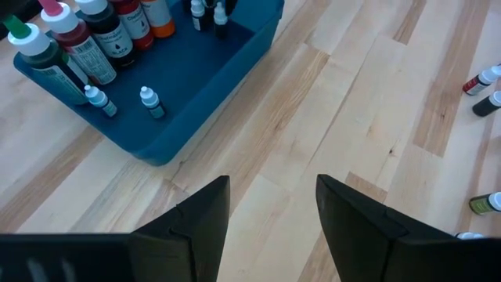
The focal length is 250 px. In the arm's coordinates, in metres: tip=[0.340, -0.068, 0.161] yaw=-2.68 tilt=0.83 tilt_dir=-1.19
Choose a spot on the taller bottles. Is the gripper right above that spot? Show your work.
Taller bottles: pixel (73, 39)
Spot straight below the gripper: (248, 238)
Offset right in the picture ≈ -0.186 m
Offset up in the picture ≈ 0.179 m
Picture right, in the arm's axes = (cos(yaw), sin(yaw)) = (cos(-2.68), sin(-2.68)) = (-0.895, -0.445)
Picture up, in the arm's axes = (-sin(yaw), cos(yaw)) = (0.445, -0.895)
Move = offset right × picture right + offset up × picture up = -0.186 × (-0.895, -0.445) + 0.179 × (0.445, -0.895) = (0.246, -0.077) m
Target = tip + move = (0.340, -0.068) + (0.246, -0.077) = (0.586, -0.145) m
Distance to move = √(0.246² + (-0.077)²) = 0.258 m
Lined up (within 0.02 m)? 0.258 ≥ 0.02, so no
